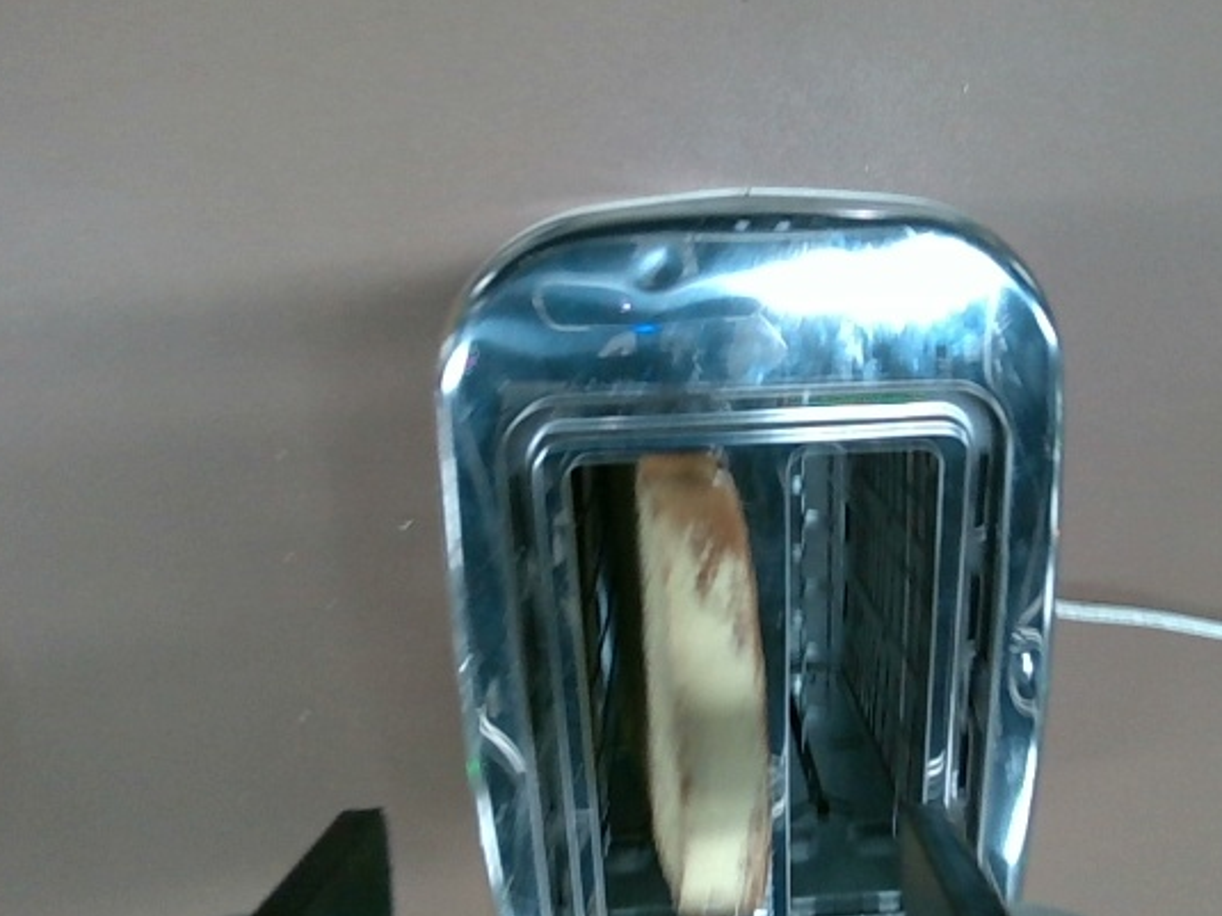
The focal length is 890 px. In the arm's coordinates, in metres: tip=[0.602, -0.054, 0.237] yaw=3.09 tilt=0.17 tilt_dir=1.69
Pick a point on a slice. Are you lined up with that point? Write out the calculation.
Slice: at (704, 681)
Spot straight below the gripper: (650, 718)
Gap right in the image ≈ 0.012 m
Gap up in the image ≈ 0.012 m
Image right, in the arm's axes = (cos(yaw), sin(yaw)) = (cos(3.09), sin(3.09)) = (-0.999, 0.052)
Image up, in the arm's axes = (-sin(yaw), cos(yaw)) = (-0.052, -0.999)
Move = gap right · image right + gap up · image up = 0.012 · (-0.999, 0.052) + 0.012 · (-0.052, -0.999) = (-0.013, -0.011) m
Goal = tip + move = (0.602, -0.054) + (-0.013, -0.011) = (0.589, -0.065) m
Distance to move = √((-0.013)² + (-0.011)²) = 0.017 m
Lined up (within 0.02 m)? 0.017 < 0.02, so yes
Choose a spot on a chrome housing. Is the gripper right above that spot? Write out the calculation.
Chrome housing: at (750, 357)
Spot straight below the gripper: (650, 718)
Gap right in the image ≈ 0.023 m
Gap up in the image ≈ 0.079 m
Image right, in the arm's axes = (cos(yaw), sin(yaw)) = (cos(3.09), sin(3.09)) = (-0.999, 0.052)
Image up, in the arm's axes = (-sin(yaw), cos(yaw)) = (-0.052, -0.999)
Move = gap right · image right + gap up · image up = 0.023 · (-0.999, 0.052) + 0.079 · (-0.052, -0.999) = (-0.027, -0.078) m
Goal = tip + move = (0.602, -0.054) + (-0.027, -0.078) = (0.575, -0.132) m
Distance to move = √((-0.027)² + (-0.078)²) = 0.083 m
Lined up (within 0.02 m)? 0.083 ≥ 0.02, so no
